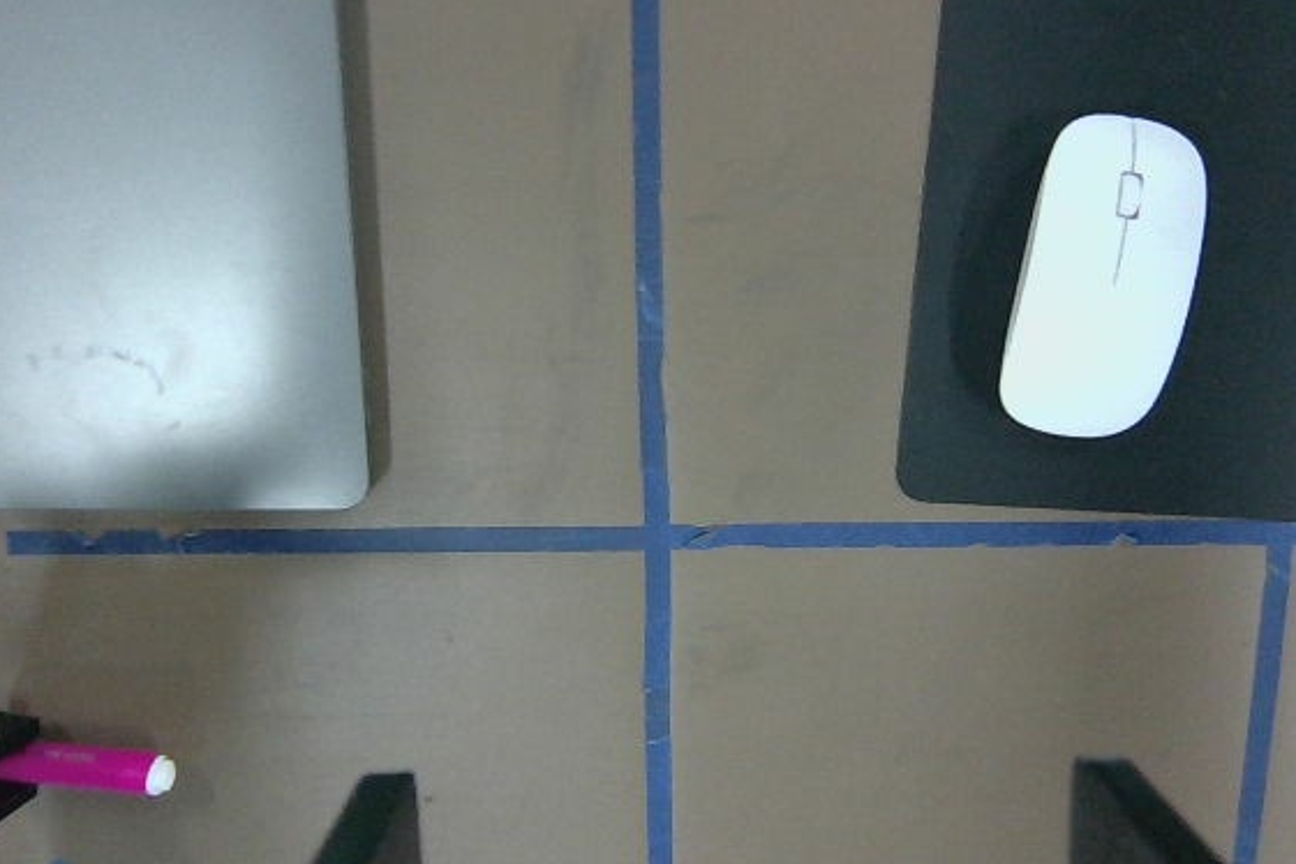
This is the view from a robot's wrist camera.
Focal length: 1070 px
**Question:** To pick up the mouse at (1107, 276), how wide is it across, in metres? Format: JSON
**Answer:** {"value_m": 0.060}

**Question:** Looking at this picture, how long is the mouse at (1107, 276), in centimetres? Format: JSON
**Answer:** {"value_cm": 11.1}

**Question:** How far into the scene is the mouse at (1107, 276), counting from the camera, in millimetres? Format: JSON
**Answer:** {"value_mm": 364}

